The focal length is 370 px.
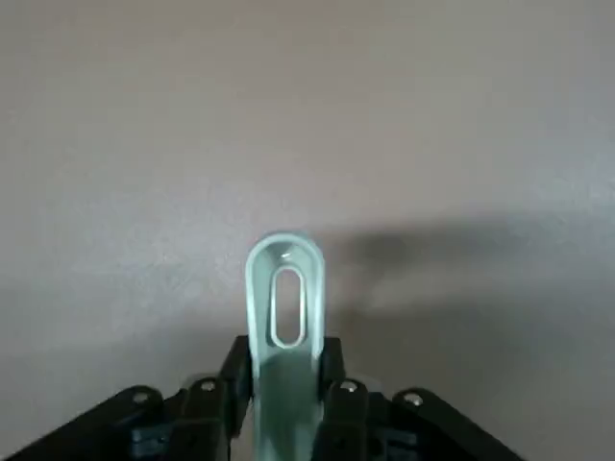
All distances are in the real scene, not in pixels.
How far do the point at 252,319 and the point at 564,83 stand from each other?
0.840 ft

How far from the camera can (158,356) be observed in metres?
0.242

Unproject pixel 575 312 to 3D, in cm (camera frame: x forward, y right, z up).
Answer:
(23.7, 17.1, -4.9)

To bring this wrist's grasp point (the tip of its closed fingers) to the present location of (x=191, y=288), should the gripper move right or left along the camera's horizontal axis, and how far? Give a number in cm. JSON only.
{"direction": "left", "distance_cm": 6.9}

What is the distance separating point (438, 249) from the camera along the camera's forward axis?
0.793 feet

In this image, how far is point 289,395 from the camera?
14.7 centimetres

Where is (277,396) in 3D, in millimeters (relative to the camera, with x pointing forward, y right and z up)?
(146, -13, -63)

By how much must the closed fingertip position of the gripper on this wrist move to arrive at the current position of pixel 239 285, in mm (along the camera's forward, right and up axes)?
(87, -37, 18)

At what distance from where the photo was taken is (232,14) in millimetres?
255

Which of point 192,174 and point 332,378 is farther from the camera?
point 192,174

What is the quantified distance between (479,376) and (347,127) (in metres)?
0.183

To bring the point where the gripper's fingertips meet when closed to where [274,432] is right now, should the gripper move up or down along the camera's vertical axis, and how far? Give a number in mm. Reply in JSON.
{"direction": "down", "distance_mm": 27}

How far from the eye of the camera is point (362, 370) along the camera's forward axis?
23.8 cm

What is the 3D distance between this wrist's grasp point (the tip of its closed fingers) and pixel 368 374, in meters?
0.102

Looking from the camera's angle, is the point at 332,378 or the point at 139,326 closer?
the point at 332,378

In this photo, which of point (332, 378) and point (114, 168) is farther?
point (114, 168)

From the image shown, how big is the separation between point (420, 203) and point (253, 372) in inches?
6.20

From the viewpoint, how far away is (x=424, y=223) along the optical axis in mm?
243

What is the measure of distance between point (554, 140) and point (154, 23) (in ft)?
0.928

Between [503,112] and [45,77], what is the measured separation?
1.024 ft

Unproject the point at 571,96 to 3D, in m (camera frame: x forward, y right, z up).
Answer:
(0.246, 0.174, 0.093)

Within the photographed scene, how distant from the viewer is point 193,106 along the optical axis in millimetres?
252

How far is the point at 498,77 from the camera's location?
0.813 feet

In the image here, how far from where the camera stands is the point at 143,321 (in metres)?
0.243

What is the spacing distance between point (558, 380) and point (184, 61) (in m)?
0.323
